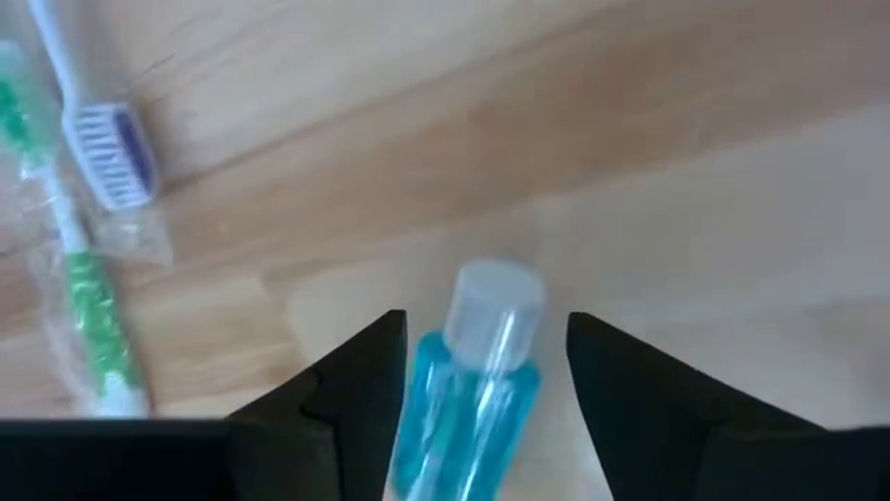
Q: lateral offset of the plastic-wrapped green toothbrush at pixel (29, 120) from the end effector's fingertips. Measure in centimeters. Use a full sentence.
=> With respect to the gripper tips, the lateral displacement of the plastic-wrapped green toothbrush at pixel (29, 120) is 13.4 cm left.
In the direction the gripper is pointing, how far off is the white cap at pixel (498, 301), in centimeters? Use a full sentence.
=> Measured along the approach axis, the fingertips are short of the white cap at pixel (498, 301) by 0.9 cm.
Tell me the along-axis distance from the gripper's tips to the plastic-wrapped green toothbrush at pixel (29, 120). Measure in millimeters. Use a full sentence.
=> Moving straight along its axis, the tool tip reaches the level of the plastic-wrapped green toothbrush at pixel (29, 120) after 43 mm.
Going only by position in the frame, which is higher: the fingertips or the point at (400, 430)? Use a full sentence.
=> In the frame, the fingertips appear higher than the point at (400, 430).
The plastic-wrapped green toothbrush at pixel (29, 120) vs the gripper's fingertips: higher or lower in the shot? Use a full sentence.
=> The plastic-wrapped green toothbrush at pixel (29, 120) is higher in the shot.
